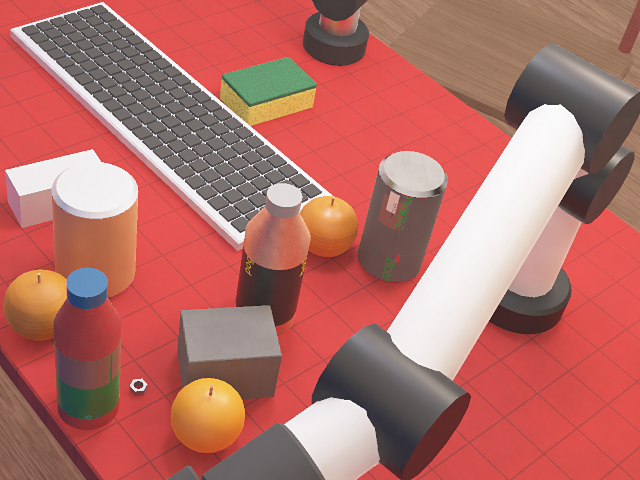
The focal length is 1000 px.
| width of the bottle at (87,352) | 5.0 centimeters |
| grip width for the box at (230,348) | 9.0 centimeters |
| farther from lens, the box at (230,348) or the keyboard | The keyboard |
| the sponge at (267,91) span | 10.4 centimeters |
